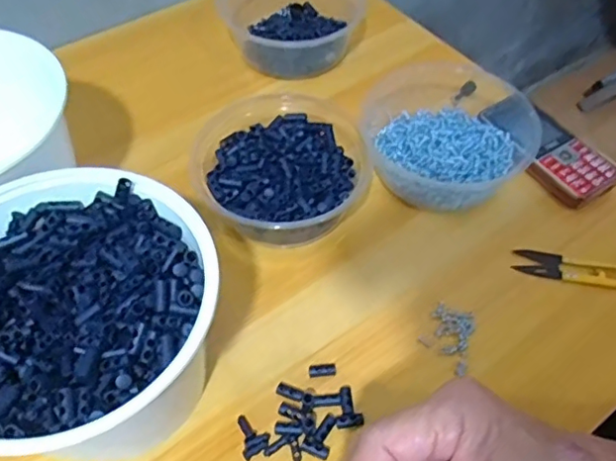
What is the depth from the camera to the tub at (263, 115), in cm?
46.0
